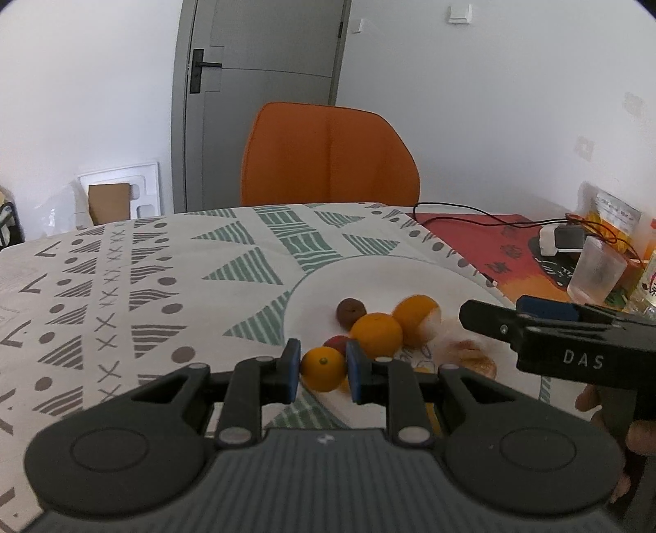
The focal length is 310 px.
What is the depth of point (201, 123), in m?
1.322
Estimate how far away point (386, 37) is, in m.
1.066
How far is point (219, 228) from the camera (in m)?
0.381
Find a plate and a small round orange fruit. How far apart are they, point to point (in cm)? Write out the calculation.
Plate: pixel (379, 280), depth ≈ 28.5 cm
Small round orange fruit: pixel (322, 365), depth ≈ 12.6 cm
Gap in the image plane ≈ 6.2 cm
Depth gap = 28.5 − 12.6 = 15.9 cm
Total distance = √(gap in the image plane² + depth gap²) = √(6.2² + 15.9²) = 17.1 cm
